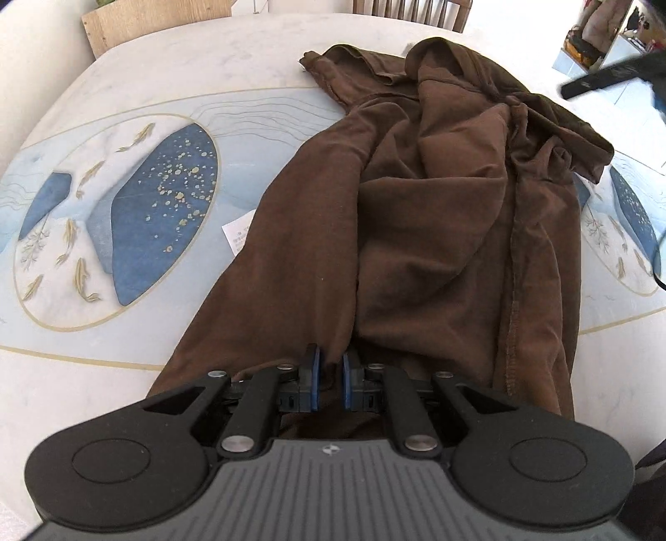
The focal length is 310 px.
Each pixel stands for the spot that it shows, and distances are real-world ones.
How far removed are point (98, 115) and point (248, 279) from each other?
0.346m

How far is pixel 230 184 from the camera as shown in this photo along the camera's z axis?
22.2cm

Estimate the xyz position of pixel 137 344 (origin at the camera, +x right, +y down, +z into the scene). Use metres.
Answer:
(-0.128, 0.043, 0.173)

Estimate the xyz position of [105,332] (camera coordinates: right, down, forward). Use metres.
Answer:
(-0.159, 0.037, 0.174)

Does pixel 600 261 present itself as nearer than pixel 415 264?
No

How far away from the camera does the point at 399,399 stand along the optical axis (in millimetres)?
77

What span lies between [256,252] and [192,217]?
3.45 inches

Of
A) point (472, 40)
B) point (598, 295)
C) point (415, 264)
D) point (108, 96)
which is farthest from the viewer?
point (472, 40)

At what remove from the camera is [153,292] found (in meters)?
0.187

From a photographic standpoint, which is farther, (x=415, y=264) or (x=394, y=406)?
(x=415, y=264)

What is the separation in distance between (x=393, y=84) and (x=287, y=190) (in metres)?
0.181

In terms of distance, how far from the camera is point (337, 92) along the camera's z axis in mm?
259

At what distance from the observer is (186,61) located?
0.311m

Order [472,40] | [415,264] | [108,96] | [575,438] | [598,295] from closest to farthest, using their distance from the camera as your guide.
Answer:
[575,438]
[415,264]
[598,295]
[108,96]
[472,40]

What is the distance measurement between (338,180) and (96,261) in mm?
195

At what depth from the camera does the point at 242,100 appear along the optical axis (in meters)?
0.267

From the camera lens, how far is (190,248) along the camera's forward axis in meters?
0.200

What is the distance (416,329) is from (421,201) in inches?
2.58

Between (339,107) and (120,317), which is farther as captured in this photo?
(339,107)

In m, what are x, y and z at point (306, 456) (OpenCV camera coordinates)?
(-0.005, 0.035, 0.054)

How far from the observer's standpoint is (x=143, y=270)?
0.632 feet

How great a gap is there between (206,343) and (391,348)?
0.088m

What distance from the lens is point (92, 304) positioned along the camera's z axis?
181mm
